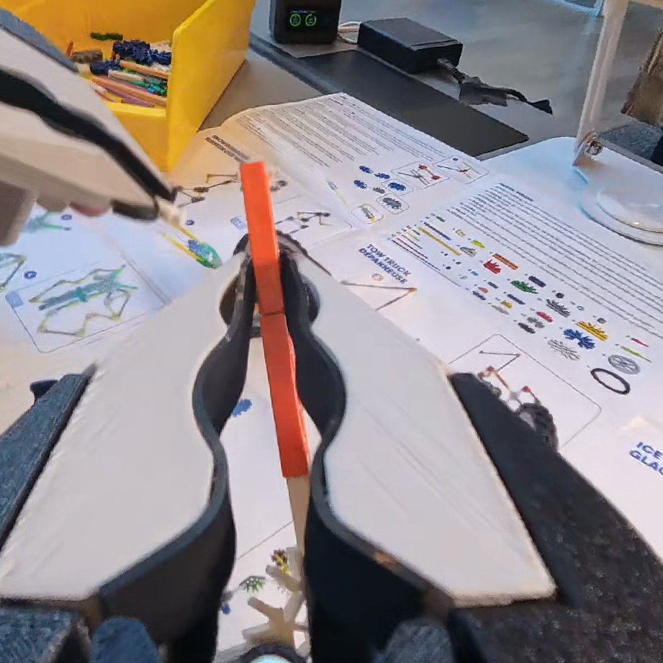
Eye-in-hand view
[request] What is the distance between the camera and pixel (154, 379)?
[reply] 91 millimeters
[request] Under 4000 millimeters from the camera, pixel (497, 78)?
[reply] Yep
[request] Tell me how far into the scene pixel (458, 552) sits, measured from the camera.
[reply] 70 millimeters
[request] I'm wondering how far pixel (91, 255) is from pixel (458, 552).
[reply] 319 millimeters
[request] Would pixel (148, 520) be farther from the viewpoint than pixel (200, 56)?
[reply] Nope
